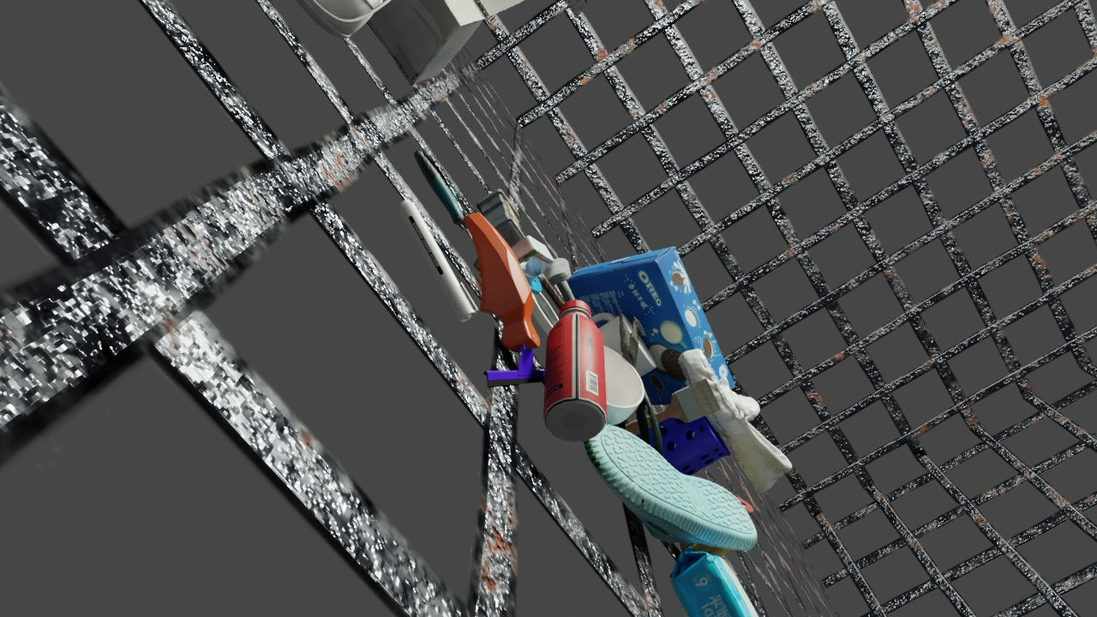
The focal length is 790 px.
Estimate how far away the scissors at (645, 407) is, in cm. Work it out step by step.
Opposite edges: (623, 314), (653, 447)
Real span across the view ≈ 16.4 cm
Span in pixels = √((653 - 623)² + (447 - 314)²) = 136 px
Distance = focal length · real span / span in pixels = 790 · 16.4 / 136 = 95.3 cm
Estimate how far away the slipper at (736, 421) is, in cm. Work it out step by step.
Opposite edges: (685, 351), (779, 477)
Real span across the view ≈ 21.9 cm
Span in pixels = √((779 - 685)² + (477 - 351)²) = 157 px
Distance = focal length · real span / span in pixels = 790 · 21.9 / 157 = 110.2 cm
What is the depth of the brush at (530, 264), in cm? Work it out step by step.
Opposite edges: (517, 240), (542, 291)
Real span across the view ≈ 6.7 cm
Span in pixels = √((542 - 517)² + (291 - 240)²) = 57 px
Distance = focal length · real span / span in pixels = 790 · 6.7 / 57 = 92.9 cm
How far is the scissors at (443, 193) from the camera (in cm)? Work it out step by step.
Opposite edges: (416, 151), (465, 227)
Real span across the view ≈ 11.0 cm
Span in pixels = √((465 - 416)² + (227 - 151)²) = 90 px
Distance = focal length · real span / span in pixels = 790 · 11.0 / 90 = 96.6 cm
